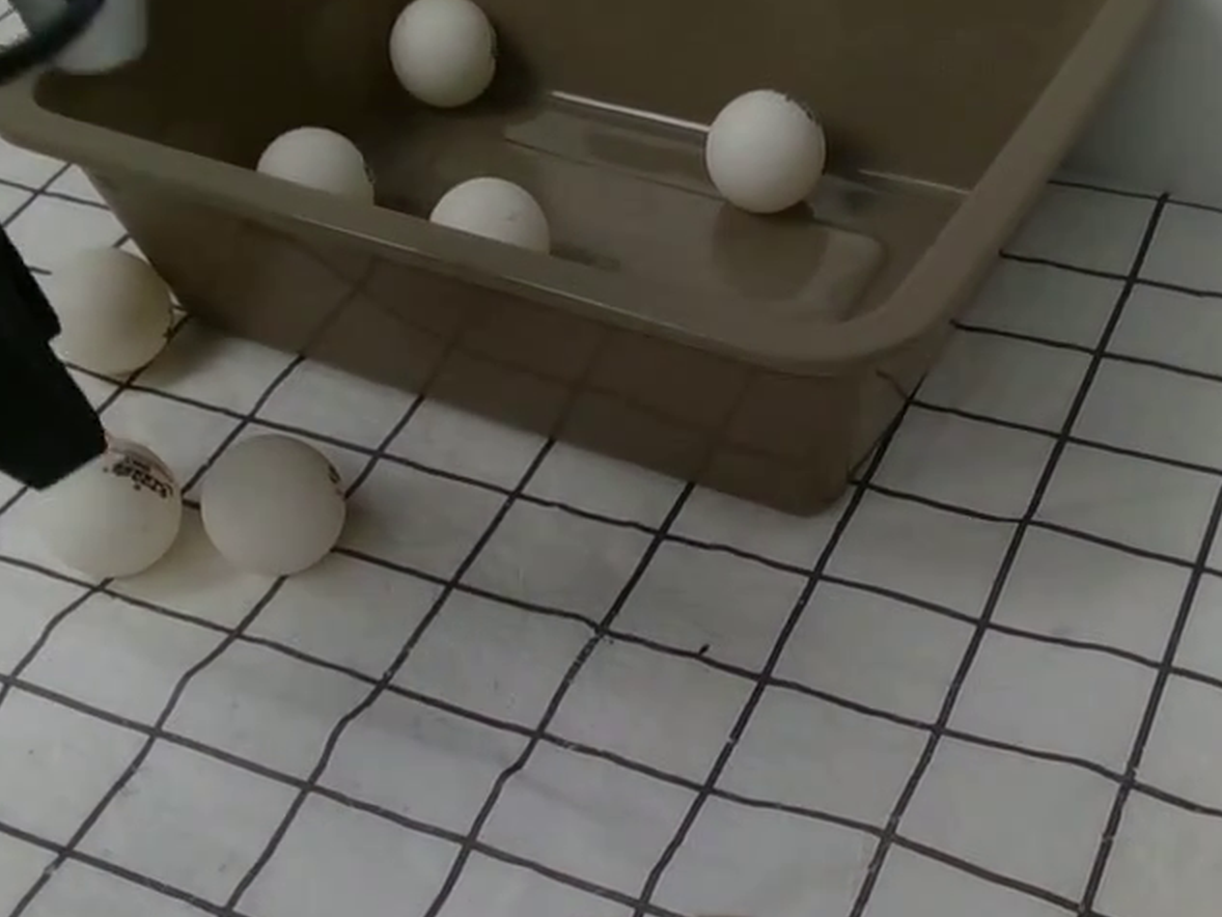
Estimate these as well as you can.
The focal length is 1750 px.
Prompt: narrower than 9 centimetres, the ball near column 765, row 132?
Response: Yes

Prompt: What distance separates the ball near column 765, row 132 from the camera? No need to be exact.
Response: Around 59 centimetres

